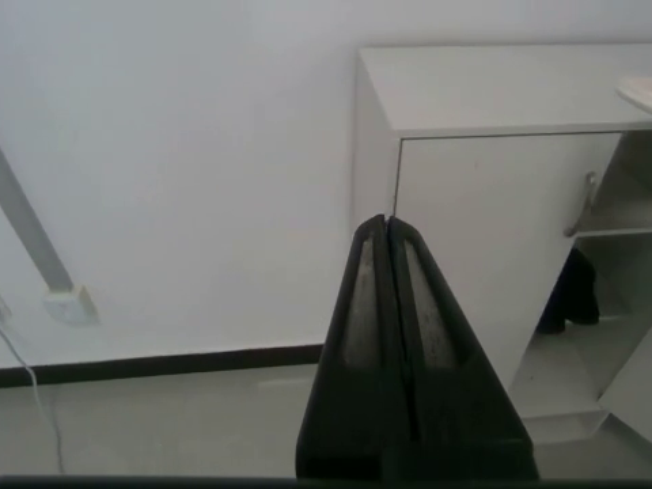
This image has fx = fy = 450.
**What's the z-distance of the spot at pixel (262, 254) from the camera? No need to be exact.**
88 centimeters

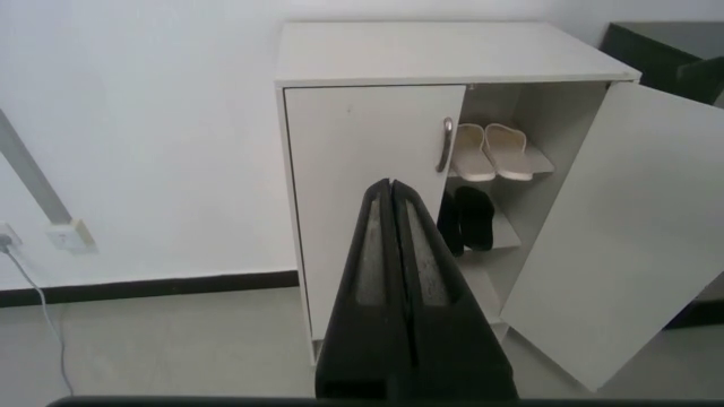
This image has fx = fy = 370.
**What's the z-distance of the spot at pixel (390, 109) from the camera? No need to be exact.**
49 centimeters

